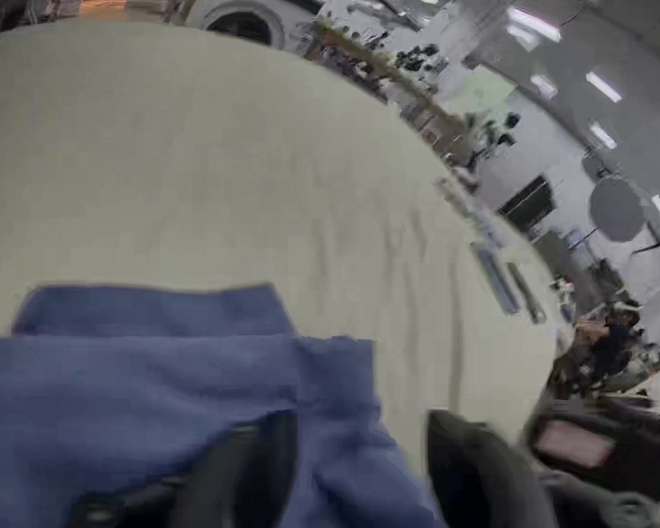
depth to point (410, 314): 26.6 cm
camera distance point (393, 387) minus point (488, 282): -25.5 cm
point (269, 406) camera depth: 14.1 cm
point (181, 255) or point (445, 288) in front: point (181, 255)
